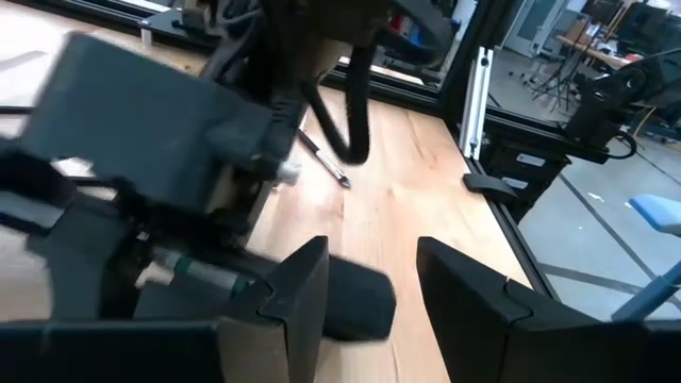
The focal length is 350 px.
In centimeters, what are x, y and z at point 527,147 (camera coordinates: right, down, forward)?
(28.3, -7.3, 52.7)

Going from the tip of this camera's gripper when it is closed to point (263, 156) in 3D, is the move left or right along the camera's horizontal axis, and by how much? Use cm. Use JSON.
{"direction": "left", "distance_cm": 3.5}

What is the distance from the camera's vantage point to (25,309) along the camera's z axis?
0.153 metres

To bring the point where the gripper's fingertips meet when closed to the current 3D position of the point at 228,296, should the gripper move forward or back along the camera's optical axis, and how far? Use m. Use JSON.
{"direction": "forward", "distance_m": 0.022}

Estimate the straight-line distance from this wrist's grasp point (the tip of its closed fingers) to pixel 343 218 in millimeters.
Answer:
155

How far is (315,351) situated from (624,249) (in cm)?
266.7

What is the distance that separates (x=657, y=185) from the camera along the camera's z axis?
10.573ft

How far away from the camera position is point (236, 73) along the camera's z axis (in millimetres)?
144

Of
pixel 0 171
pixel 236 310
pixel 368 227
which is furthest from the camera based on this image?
pixel 368 227

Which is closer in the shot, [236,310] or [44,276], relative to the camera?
[236,310]

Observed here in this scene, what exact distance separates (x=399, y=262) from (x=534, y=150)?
401mm

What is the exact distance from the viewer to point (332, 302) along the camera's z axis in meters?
0.136

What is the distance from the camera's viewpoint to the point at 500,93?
4.072 meters

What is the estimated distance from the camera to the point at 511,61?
4746mm

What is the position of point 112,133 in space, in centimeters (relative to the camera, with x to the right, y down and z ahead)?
(-6.5, -1.7, 9.5)

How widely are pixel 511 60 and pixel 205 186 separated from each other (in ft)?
18.211

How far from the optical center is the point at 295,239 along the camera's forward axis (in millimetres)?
233

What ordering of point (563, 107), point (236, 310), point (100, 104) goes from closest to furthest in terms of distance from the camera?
point (236, 310) → point (100, 104) → point (563, 107)

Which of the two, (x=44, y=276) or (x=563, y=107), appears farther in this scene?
(x=563, y=107)

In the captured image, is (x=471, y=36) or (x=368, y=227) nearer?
(x=368, y=227)

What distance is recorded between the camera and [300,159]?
1.037ft

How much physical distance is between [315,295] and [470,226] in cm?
25.2

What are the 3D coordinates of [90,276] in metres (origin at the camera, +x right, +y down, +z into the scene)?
(-0.090, 0.029, 0.122)

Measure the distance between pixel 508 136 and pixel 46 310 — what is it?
21.58 inches

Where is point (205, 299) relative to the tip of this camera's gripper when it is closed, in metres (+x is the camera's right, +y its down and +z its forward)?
(-0.062, 0.021, 0.021)

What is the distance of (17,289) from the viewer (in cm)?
15.9

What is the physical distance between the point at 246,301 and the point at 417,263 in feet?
0.186
